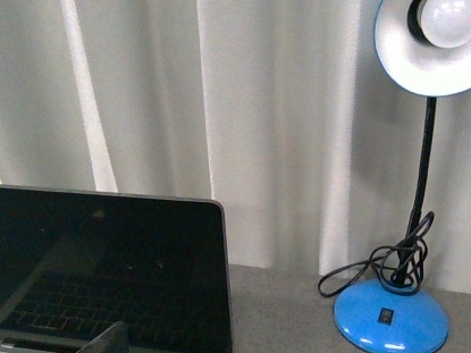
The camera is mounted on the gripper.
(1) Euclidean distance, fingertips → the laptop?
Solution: About 0.335m straight-line.
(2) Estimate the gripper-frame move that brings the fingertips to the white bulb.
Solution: Go 0.136m right, 0.044m up and 0.321m forward.
